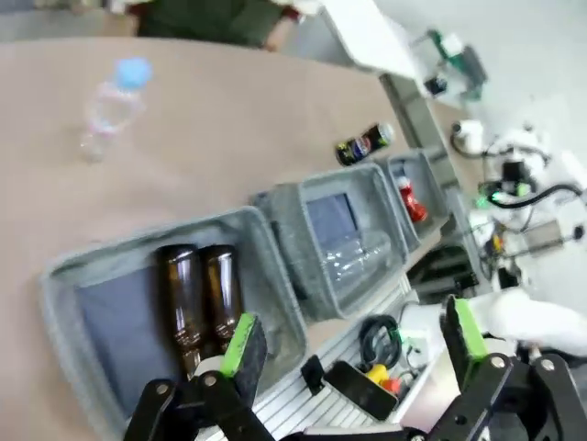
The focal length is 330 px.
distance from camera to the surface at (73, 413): 27 cm
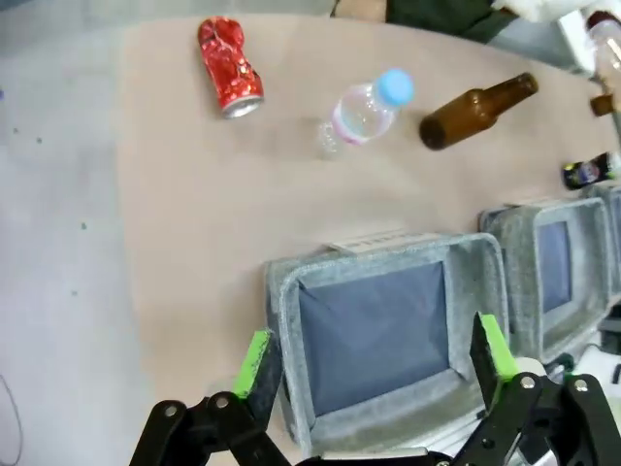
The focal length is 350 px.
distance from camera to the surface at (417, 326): 44 cm
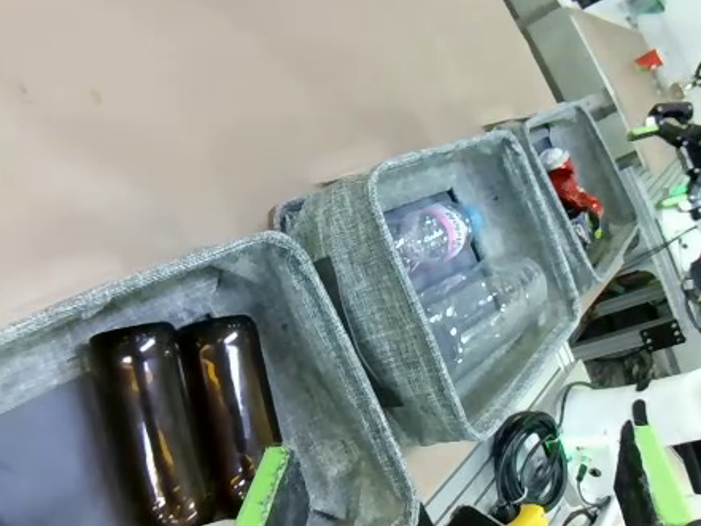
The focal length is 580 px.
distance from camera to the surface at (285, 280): 37 cm
